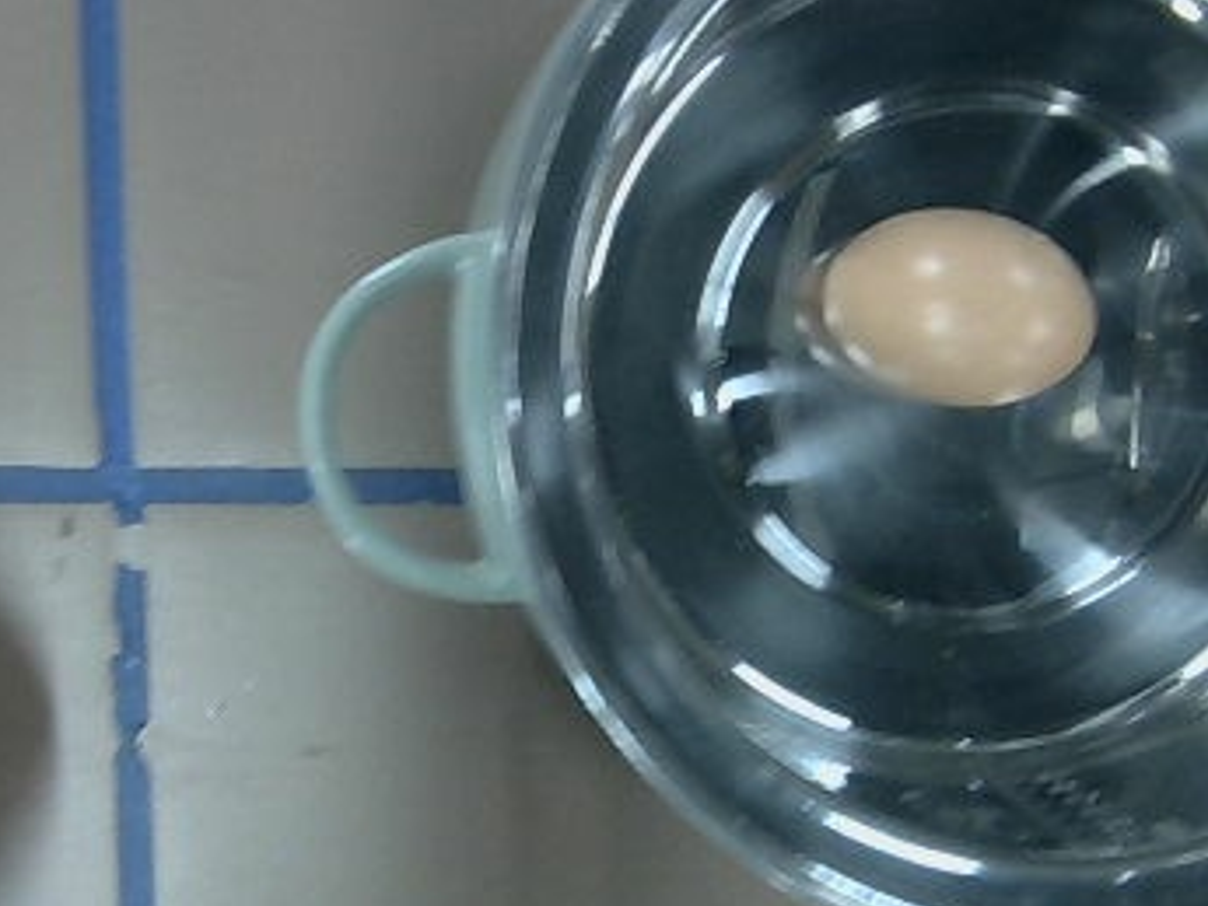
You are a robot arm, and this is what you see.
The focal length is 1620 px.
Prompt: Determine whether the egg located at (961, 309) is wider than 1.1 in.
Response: Yes.

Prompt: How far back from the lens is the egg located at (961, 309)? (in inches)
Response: 15.8 in.

